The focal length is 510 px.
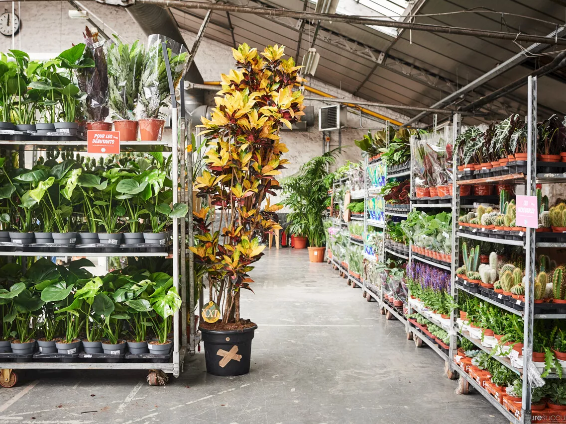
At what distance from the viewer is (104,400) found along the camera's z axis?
3.22m

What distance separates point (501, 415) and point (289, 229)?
10.7 meters

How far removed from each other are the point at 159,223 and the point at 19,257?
125 cm

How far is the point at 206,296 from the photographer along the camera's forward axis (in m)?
6.79

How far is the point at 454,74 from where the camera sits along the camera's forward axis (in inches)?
381

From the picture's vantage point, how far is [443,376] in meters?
3.77

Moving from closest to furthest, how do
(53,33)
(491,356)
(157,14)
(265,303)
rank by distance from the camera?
(491,356) < (265,303) < (157,14) < (53,33)

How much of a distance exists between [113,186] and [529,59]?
674cm

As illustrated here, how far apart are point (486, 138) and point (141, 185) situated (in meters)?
2.24

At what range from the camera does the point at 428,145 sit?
447 centimetres

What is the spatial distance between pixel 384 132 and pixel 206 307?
3.67 m

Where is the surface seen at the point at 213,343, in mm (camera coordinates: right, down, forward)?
(-499, 947, 3688)

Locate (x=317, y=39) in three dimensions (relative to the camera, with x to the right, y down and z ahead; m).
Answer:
(0.71, -3.55, 10.51)

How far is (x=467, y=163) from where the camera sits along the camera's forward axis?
3.47 m

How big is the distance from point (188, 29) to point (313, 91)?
4026mm

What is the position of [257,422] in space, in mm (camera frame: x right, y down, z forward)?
(-145, 1204, 2919)

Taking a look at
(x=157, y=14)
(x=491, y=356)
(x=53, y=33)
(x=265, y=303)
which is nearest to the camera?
(x=491, y=356)

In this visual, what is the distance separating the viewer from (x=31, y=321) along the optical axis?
3.76 meters

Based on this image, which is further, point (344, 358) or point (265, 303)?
point (265, 303)

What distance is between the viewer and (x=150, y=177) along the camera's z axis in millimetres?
3369

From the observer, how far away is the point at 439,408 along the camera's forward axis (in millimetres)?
3130

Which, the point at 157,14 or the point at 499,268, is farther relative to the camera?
the point at 157,14

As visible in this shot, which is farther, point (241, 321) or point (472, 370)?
point (241, 321)
